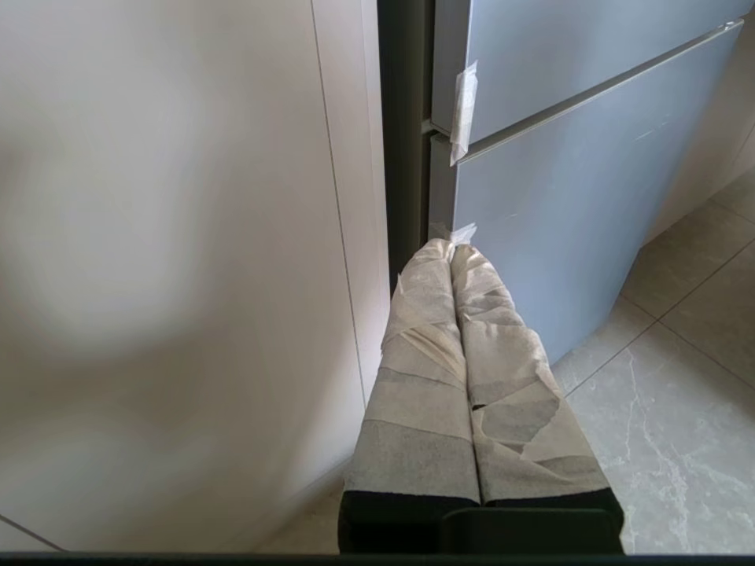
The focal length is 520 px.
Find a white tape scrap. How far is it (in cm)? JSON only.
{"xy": [469, 77], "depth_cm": 47.6}
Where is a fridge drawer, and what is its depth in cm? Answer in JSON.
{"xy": [549, 45], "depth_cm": 51.8}
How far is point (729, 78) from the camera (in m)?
1.089
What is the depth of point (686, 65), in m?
0.739
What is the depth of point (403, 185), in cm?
63.5
